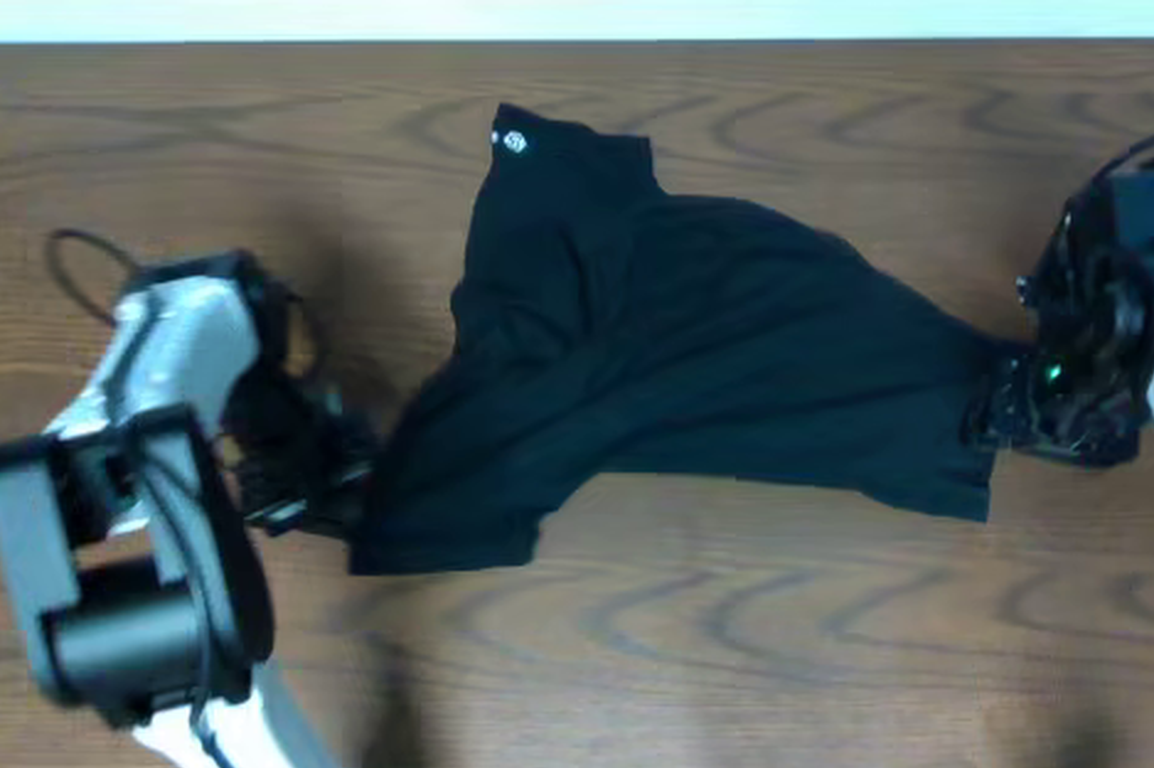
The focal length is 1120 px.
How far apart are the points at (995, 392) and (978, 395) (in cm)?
2.4
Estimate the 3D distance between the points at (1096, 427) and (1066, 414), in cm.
1.9
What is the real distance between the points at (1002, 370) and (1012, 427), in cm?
3.8
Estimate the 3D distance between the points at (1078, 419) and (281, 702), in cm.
49.0
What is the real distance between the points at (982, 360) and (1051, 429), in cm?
6.7
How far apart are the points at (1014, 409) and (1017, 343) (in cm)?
4.5
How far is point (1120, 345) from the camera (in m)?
0.570
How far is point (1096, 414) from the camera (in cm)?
67.3
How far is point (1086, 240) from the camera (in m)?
0.648
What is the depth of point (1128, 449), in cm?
72.1
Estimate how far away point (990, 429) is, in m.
0.712
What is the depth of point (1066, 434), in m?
0.706
